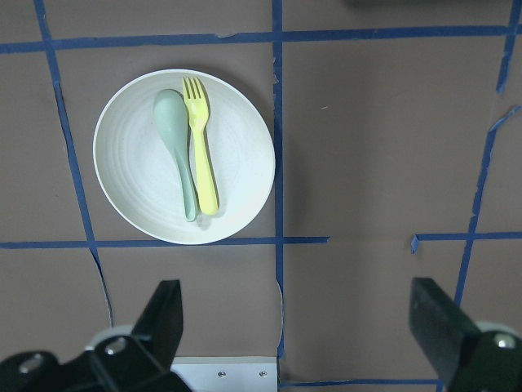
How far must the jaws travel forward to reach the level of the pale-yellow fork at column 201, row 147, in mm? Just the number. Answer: 278
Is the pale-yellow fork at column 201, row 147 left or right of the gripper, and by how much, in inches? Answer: left: 3.6
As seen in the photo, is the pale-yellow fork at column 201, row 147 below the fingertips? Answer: no
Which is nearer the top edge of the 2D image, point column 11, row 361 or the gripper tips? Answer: the gripper tips
